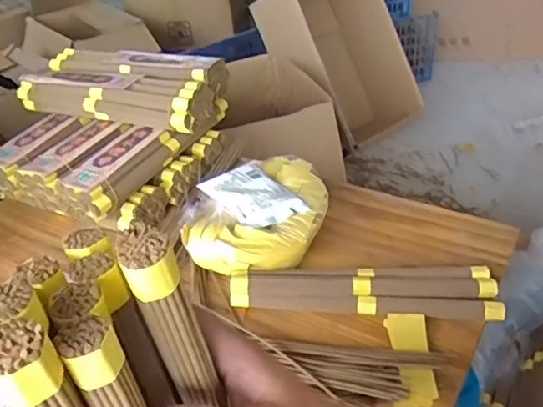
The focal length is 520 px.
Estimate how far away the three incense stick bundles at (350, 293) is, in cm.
61.6
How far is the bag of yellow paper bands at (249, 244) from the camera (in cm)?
73.7
